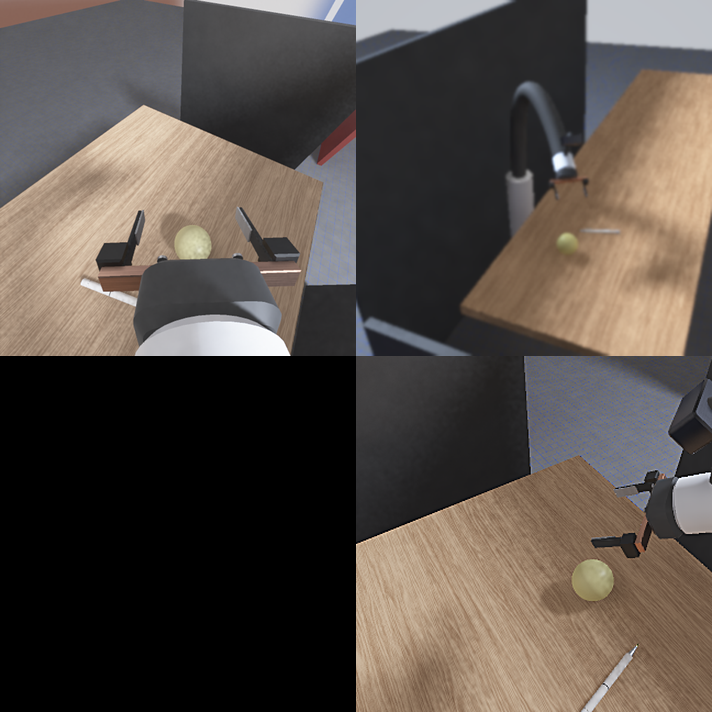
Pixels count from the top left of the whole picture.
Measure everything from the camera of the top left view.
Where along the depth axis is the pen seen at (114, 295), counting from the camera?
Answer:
Around 0.23 metres.
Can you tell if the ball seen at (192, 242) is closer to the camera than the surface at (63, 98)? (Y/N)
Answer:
Y.
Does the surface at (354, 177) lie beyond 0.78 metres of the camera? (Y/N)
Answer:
Y.
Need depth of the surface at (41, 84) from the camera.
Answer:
Looks like 1.74 metres.
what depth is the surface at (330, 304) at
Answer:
Looks like 0.60 metres.
